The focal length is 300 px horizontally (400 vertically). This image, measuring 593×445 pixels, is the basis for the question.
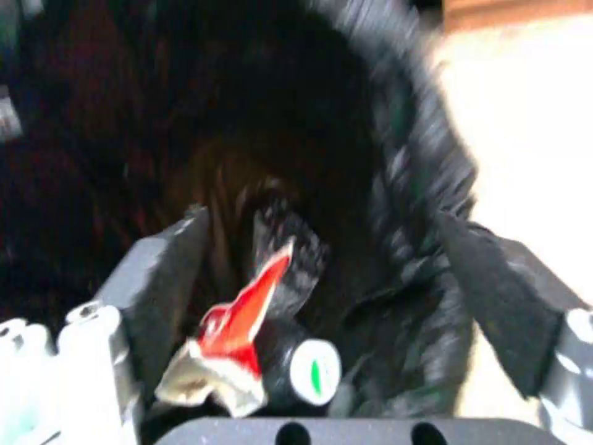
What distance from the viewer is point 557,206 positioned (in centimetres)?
43.5

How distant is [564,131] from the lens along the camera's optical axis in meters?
0.530

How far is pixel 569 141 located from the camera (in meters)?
0.512

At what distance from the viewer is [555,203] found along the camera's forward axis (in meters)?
0.440

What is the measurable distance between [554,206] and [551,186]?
3.6cm

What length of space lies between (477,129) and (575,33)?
0.384 meters

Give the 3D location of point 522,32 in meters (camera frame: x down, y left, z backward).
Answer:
(-0.406, -0.639, -0.850)

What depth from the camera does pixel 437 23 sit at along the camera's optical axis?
1159 millimetres

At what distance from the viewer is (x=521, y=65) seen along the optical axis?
2.397ft

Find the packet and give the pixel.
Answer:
(237,328)

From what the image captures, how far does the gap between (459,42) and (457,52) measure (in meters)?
0.070

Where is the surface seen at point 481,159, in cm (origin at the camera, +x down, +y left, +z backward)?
(-8.9, -34.4, -56.1)

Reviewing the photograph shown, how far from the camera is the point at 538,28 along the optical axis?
0.834 m

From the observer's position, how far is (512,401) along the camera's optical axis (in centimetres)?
31.7

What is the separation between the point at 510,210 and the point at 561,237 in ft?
0.228
